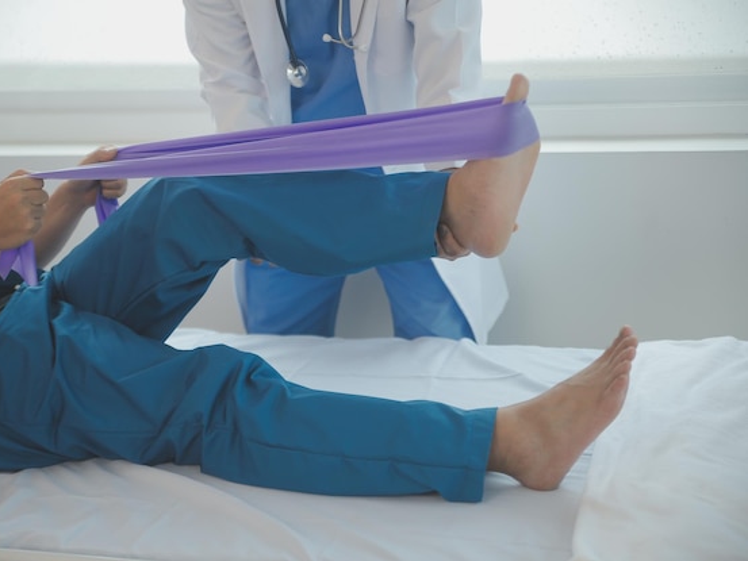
- Quick one: depth of the blue trousers at 206,395?
- 2.0 m
- I need the actual distance from the purple resistance band at 313,150 to the blue trousers at 206,395, not the on-screen one.
- 0.4 m
